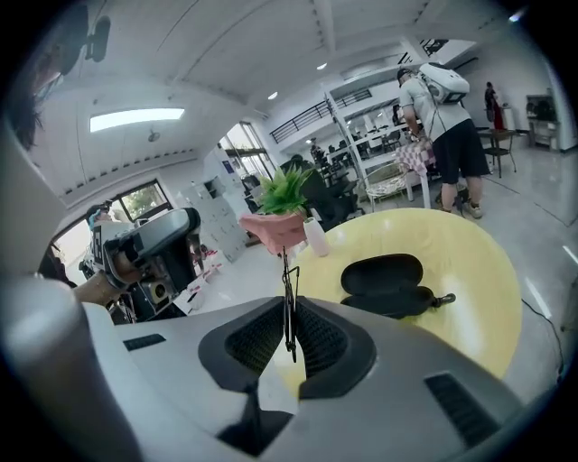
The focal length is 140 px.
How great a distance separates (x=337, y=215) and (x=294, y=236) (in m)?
0.531

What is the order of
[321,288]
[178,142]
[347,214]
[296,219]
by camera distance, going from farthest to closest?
[178,142]
[296,219]
[347,214]
[321,288]

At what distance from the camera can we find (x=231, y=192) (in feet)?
11.118

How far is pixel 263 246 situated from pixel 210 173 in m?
2.602

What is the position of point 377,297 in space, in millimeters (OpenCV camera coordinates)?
(163, 125, 217)

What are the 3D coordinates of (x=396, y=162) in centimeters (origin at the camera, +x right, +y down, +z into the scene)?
(139.5, -88.9, 141.5)

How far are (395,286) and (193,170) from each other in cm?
415.5

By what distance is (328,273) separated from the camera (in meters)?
0.357

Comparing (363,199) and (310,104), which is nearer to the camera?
(363,199)

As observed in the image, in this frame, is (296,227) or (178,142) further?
(178,142)

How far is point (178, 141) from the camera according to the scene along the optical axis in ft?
6.865

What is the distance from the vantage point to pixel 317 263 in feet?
1.373

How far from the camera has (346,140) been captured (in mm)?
2048

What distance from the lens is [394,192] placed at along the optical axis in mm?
1105

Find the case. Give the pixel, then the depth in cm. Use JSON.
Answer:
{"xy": [387, 281], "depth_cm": 23.1}

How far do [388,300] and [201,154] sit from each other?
4.375 metres

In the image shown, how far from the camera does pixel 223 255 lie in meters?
2.621

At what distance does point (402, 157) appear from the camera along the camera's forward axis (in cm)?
124.3
